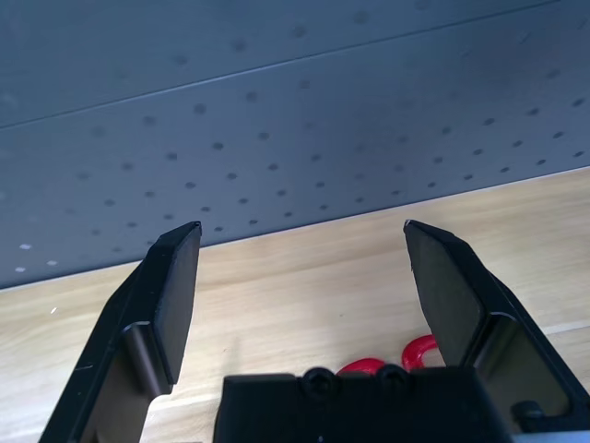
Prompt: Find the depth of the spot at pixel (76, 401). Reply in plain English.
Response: The distance between the lens and the spot at pixel (76, 401) is 2.4 inches.

